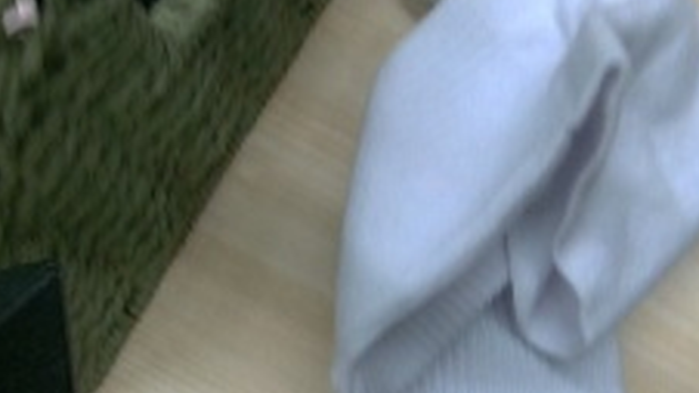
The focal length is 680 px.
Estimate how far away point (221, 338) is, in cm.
20.4
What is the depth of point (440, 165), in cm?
16.9
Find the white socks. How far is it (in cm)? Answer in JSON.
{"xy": [527, 202], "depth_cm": 16.8}
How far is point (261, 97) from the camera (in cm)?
20.9
